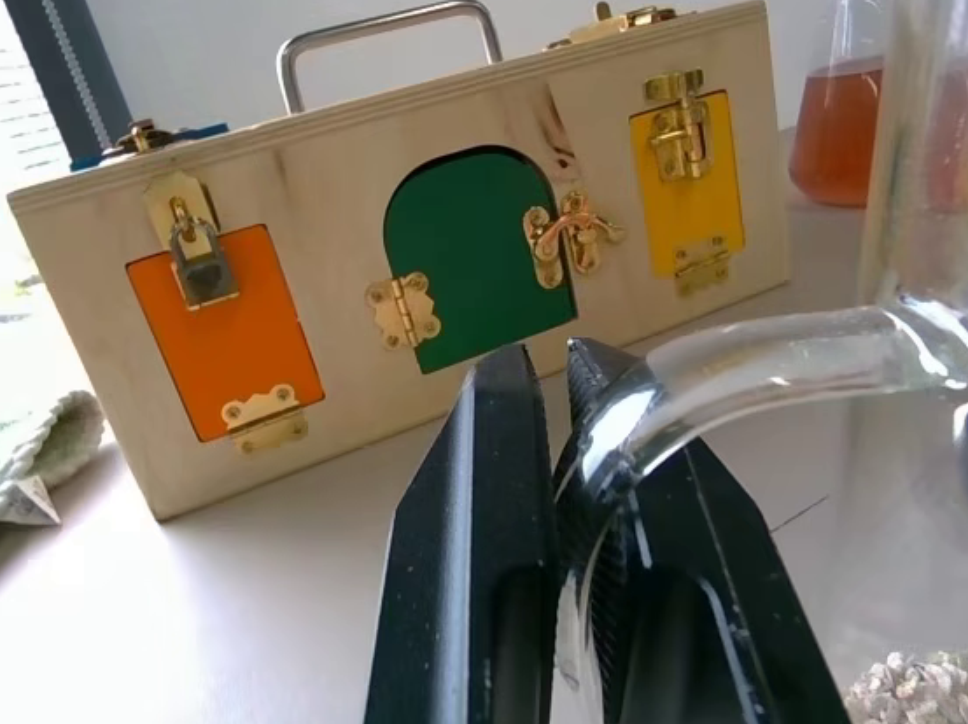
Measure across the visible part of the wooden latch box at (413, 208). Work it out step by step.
Real size: about 30.0 cm
Edges: (72, 340), (771, 72)
Size in the image = sqrt((771 - 72)^2 + (340 - 72)^2) = 749 px
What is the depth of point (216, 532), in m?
0.25
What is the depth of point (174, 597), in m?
0.22
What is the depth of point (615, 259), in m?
0.30
